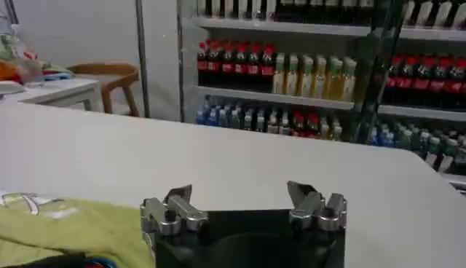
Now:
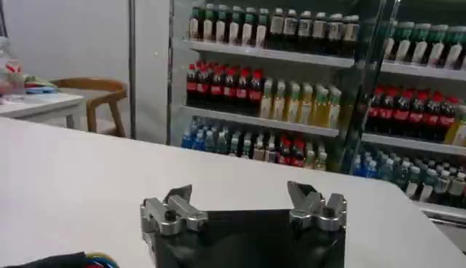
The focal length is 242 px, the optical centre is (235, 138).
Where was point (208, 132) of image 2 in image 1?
[221, 111]
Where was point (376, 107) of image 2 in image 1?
[394, 77]
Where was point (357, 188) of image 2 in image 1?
[375, 157]
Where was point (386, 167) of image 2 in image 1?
[403, 139]
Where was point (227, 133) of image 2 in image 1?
[240, 111]
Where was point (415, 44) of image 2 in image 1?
[438, 6]
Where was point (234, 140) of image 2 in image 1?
[247, 117]
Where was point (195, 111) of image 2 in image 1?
[207, 90]
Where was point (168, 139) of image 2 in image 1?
[182, 118]
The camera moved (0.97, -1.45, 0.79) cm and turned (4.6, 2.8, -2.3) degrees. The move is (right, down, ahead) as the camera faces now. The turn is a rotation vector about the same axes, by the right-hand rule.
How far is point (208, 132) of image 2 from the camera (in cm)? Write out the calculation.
Same point in image 1: (221, 111)
Lens distortion: small
Without the rotation = (221, 111) rotated by (-4.6, -2.8, 2.3) degrees = (210, 130)
Parallax in x = 210 - 208 = 2 px, too small to triangulate
Depth ≈ 141.3 cm
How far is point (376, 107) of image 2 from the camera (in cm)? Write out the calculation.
Same point in image 1: (394, 77)
Lens distortion: small
Without the rotation = (394, 77) rotated by (-4.6, -2.8, 2.3) degrees = (377, 105)
Parallax in y = 105 - 107 = -2 px, too small to triangulate
Depth ≈ 122.7 cm
